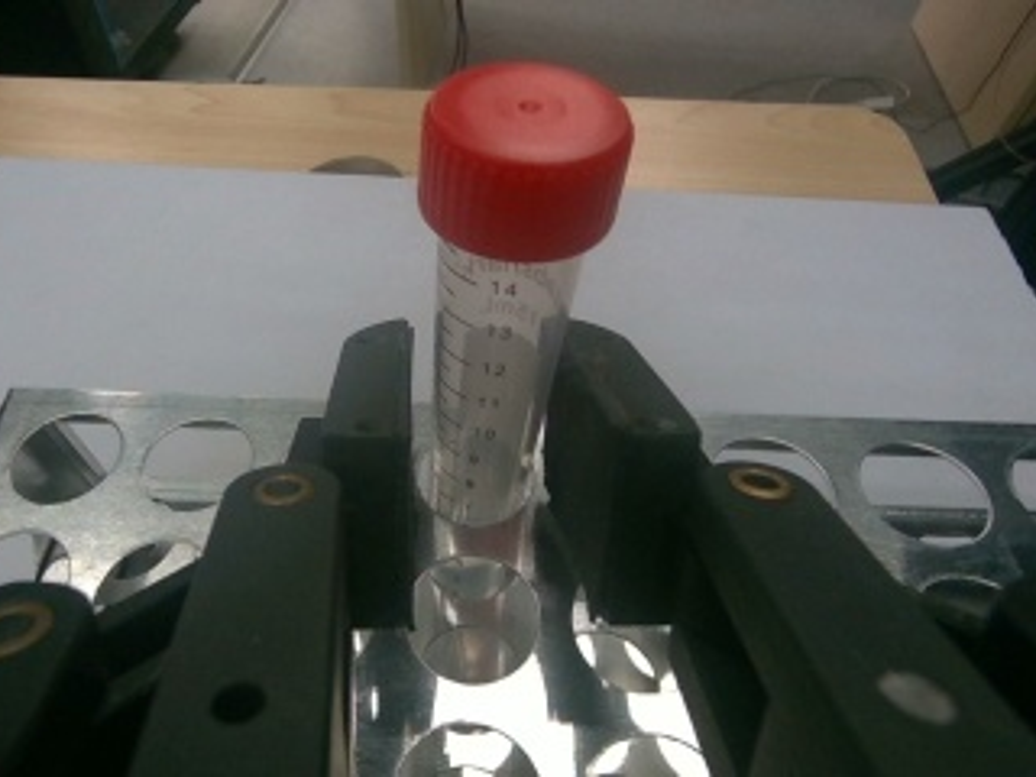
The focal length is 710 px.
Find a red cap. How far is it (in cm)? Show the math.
Position in the image: (529, 134)
Edges: (424, 157), (624, 168)
Apparent size = √((624 − 424)² + (168 − 157)²) = 200 px
Real size ≈ 1.7 cm
Depth = focal length × real size / apparent size = 710 × 1.7 / 200 = 6.0 cm
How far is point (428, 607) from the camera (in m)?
0.090
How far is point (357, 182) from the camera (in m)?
0.282
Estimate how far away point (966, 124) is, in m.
1.437
